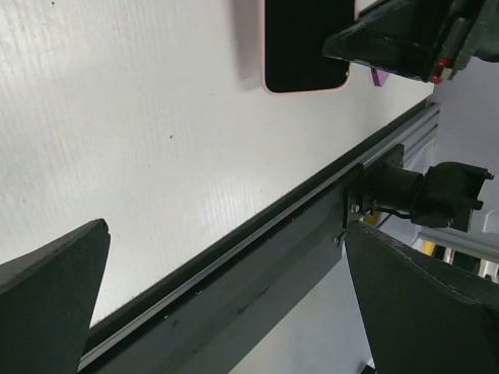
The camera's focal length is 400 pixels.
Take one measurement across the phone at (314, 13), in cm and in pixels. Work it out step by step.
Real size ≈ 7.4 cm
Opposite edges: (261, 13), (354, 13)
Size in the image = 354 - 261 = 93 px
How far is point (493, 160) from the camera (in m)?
0.778
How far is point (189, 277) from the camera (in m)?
0.352
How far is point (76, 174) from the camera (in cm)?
24.6
